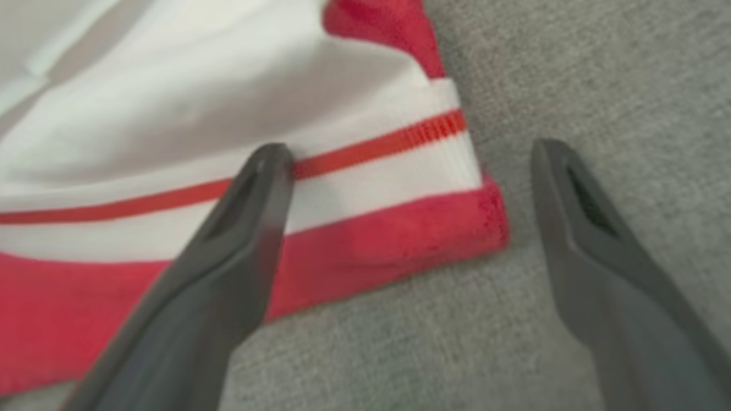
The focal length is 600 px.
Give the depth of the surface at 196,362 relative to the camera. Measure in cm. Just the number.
7.5

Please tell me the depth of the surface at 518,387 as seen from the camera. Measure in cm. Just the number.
9.7

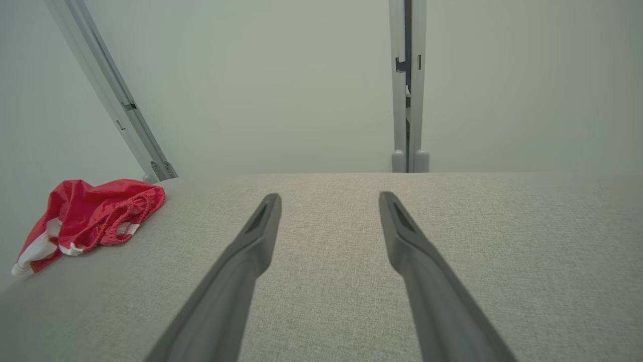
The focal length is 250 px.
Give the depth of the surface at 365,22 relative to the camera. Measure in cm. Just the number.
61.8

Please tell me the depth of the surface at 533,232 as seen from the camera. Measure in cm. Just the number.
26.7

